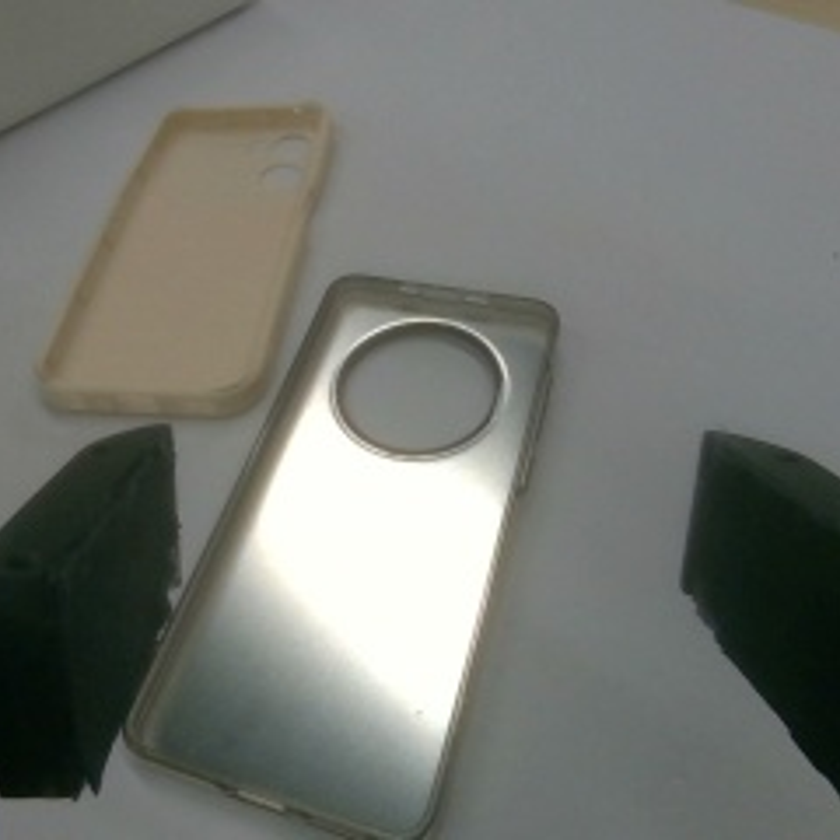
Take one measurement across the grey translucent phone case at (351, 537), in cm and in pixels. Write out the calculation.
Actual size ≈ 8.0 cm
Edges: (234, 498), (489, 583)
Apparent size = sqrt((489 - 234)^2 + (583 - 498)^2) = 269 px
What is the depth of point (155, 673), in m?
0.200
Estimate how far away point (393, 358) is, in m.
0.258
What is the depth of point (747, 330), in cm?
24.9
